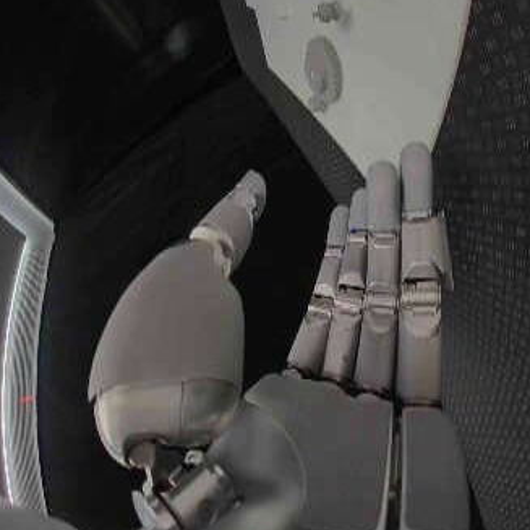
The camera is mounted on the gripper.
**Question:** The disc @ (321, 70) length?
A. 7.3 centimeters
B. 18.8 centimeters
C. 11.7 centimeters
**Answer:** A.

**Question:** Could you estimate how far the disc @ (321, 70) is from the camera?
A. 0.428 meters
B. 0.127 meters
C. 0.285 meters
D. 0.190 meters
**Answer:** D.

